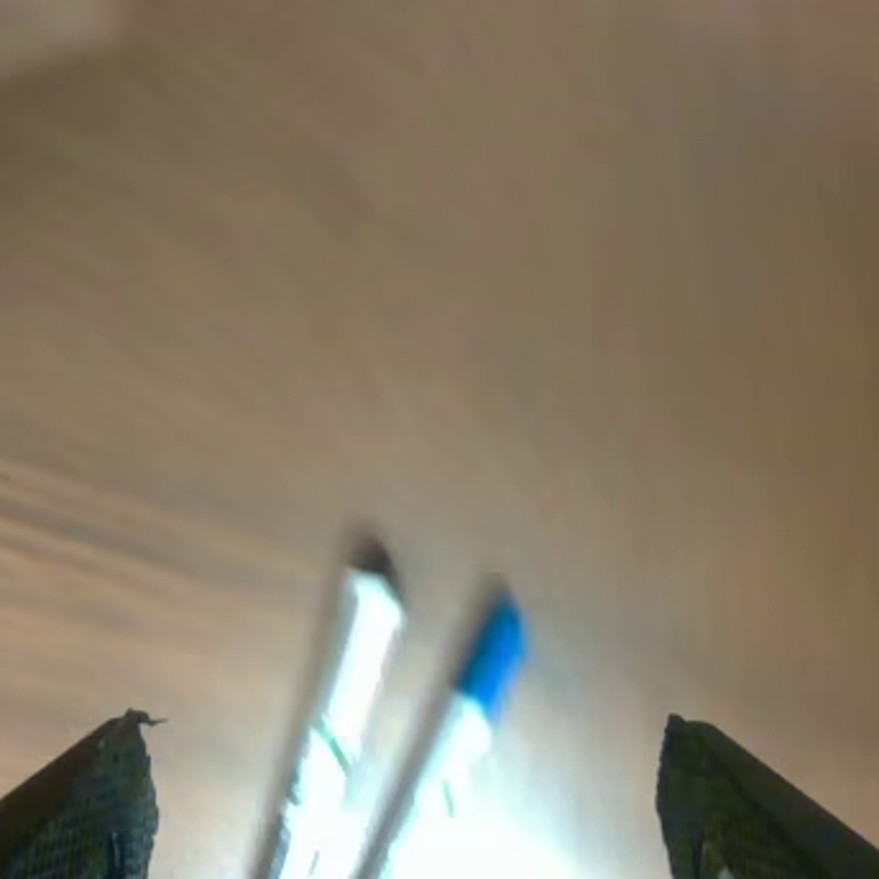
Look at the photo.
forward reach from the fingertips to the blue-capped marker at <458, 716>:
17.5 centimeters
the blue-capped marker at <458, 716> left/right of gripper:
Right
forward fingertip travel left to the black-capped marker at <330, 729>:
16.6 centimeters
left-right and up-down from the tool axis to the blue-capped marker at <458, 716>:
Right by 1.7 centimeters and down by 15.0 centimeters
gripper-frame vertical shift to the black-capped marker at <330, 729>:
Down by 14.9 centimeters
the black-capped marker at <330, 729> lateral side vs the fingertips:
Left
